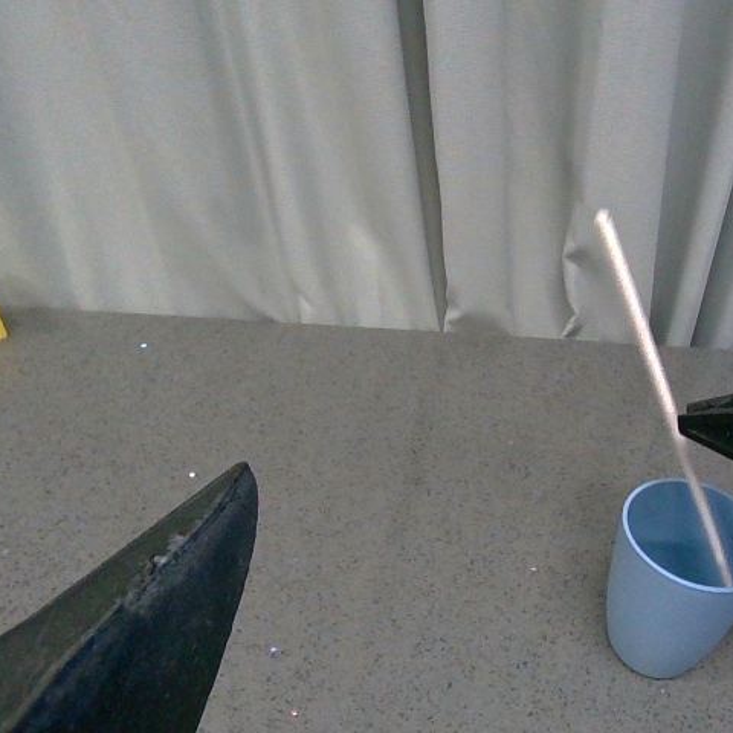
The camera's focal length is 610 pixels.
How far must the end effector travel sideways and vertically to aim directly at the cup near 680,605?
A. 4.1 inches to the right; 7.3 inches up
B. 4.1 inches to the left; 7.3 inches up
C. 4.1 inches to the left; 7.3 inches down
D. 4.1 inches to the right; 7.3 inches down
D.
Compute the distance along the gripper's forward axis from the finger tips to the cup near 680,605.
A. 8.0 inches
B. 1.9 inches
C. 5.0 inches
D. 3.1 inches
C.
